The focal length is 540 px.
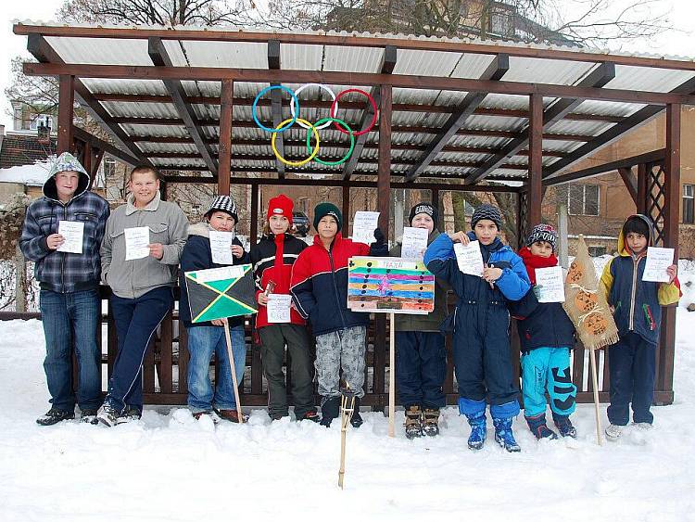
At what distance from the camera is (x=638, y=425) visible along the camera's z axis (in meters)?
4.48

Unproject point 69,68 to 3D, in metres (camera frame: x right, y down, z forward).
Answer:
(-2.47, -1.72, 4.88)

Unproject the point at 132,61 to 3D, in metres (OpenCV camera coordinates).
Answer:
(-1.95, -1.80, 4.94)

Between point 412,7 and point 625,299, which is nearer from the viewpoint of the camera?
point 625,299

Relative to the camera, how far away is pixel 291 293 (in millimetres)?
4439

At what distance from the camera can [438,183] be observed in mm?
9731

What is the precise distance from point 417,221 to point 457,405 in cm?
187

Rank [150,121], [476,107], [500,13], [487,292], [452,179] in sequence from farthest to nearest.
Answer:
[500,13], [452,179], [150,121], [476,107], [487,292]

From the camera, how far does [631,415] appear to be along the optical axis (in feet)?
16.1

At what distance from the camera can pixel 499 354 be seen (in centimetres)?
407

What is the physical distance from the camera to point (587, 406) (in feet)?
16.9

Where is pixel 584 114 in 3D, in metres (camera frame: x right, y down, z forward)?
(2.82, -1.75, 6.44)

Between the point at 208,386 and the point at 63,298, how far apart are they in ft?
4.44

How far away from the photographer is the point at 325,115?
6.73 meters

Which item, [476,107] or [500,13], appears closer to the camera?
[476,107]

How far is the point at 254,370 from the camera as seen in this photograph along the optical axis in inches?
193

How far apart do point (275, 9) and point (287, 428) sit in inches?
574

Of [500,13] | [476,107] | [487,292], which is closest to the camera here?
[487,292]

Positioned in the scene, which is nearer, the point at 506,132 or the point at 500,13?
the point at 506,132

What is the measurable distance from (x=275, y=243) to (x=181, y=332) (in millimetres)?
1161

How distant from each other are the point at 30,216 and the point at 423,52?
11.7ft

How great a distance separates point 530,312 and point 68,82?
447 cm

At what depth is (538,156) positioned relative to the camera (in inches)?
206
